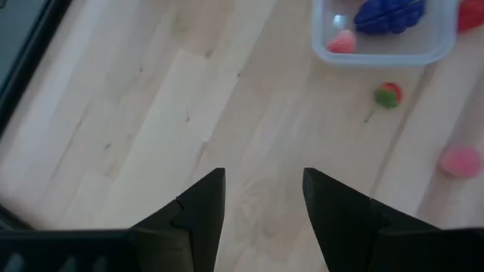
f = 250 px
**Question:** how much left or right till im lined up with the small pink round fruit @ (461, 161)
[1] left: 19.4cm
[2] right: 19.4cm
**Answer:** [2]

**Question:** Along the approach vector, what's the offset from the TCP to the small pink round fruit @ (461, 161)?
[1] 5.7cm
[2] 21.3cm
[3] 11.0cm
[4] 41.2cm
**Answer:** [3]

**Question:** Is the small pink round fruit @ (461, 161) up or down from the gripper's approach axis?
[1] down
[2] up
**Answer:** [1]

